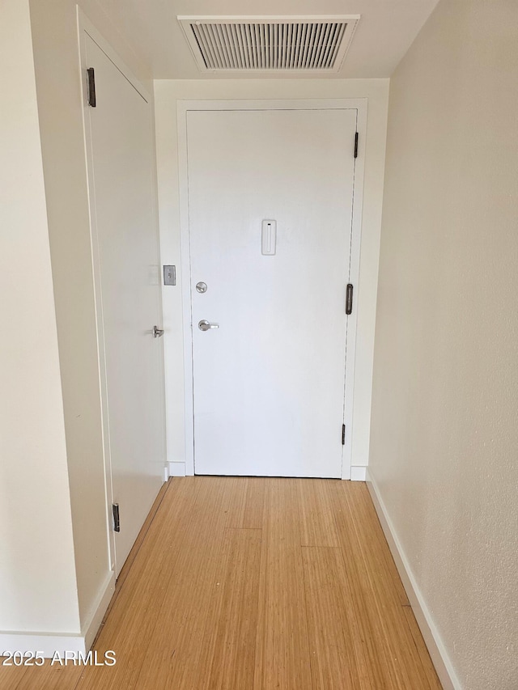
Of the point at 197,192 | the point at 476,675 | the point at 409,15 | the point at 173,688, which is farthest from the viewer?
the point at 197,192

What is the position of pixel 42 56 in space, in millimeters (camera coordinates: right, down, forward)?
(-578, -771, 1209)

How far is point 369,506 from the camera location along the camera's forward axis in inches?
94.2

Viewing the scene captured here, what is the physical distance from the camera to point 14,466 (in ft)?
4.52

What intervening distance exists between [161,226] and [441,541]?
1946 millimetres

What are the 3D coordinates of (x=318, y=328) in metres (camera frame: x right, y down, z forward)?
(0.33, -0.09, 2.49)

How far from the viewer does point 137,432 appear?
2.08 meters

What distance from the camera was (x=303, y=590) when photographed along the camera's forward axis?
1812mm

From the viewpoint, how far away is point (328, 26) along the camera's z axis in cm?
174

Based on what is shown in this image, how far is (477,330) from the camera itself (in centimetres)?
122

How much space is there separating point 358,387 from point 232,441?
79cm

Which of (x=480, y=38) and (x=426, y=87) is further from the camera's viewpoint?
(x=426, y=87)

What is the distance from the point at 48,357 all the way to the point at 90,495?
0.54 m

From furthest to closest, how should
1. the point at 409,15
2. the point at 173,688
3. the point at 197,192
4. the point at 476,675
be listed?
the point at 197,192 > the point at 409,15 > the point at 173,688 > the point at 476,675

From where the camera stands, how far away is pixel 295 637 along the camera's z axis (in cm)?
159

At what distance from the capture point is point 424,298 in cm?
167

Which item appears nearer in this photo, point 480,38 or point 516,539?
point 516,539

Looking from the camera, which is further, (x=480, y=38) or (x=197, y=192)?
(x=197, y=192)

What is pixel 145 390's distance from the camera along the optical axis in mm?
2197

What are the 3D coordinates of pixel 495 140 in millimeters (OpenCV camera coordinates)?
(593, -513, 1135)

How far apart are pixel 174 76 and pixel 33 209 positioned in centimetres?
142

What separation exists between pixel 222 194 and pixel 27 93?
1.28 meters

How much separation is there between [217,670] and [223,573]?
456mm
